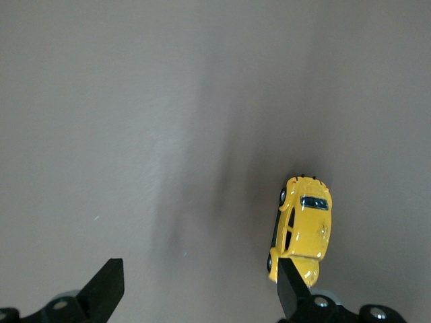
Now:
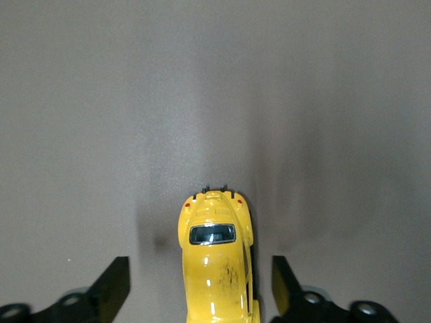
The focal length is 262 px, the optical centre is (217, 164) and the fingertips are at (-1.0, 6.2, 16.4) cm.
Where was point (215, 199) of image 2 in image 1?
[313, 182]
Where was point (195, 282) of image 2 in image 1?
[302, 229]
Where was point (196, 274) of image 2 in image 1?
[304, 224]
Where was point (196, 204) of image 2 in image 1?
[300, 183]
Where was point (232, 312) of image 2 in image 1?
[319, 251]
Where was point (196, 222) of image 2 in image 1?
[305, 193]
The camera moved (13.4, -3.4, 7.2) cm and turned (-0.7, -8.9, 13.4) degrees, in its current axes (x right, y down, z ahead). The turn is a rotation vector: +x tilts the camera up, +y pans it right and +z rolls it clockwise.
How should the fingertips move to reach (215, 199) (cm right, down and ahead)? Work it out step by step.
In image 1: (313, 182)
Lens distortion: small
Without the rotation = (313, 182) rotated by (0.7, 8.9, -13.4) degrees = (363, 151)
Shift in x = 363 - 215 = 148 px
Pixels from centre = 363 - 217 = 146 px
Depth = (focal length · move right - pixels from centre · move ahead) / shift = (262 · 13.4 - 146 · 7.2) / 148 = (3510.8 - 1051.2) / 148 = 2459.6 / 148 = 16.6 cm
Right of the camera = (x - centre x) · depth / focal length = (215 - 217) · 16.6 / 262 = -0.1 cm
Down from the camera = (y - centre y) · depth / focal length = (199 - 164) · 16.6 / 262 = 2.2 cm
Offset = (right, down, depth) - fingertips = (-0.1, 2.2, 16.6) - (-1.0, 6.2, 16.4) = (0.9, -4.0, 0.2) cm
Between the fingers? no
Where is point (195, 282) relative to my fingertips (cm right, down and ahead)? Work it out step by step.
In image 1: (302, 229)
Lens distortion: small
Without the rotation = (302, 229) rotated by (0.7, 8.9, -13.4) degrees = (363, 202)
Shift in x = 363 - 195 = 168 px
Pixels from centre = 363 - 217 = 146 px
Depth = (focal length · move right - pixels from centre · move ahead) / shift = (262 · 13.4 - 146 · 7.2) / 168 = (3510.8 - 1051.2) / 168 = 2459.6 / 168 = 14.6 cm
Right of the camera = (x - centre x) · depth / focal length = (195 - 217) · 14.6 / 262 = -1.2 cm
Down from the camera = (y - centre y) · depth / focal length = (282 - 164) · 14.6 / 262 = 6.6 cm
Offset = (right, down, depth) - fingertips = (-1.2, 6.6, 14.6) - (-1.0, 6.2, 16.4) = (-0.2, 0.4, -1.8) cm
Between the fingers? yes
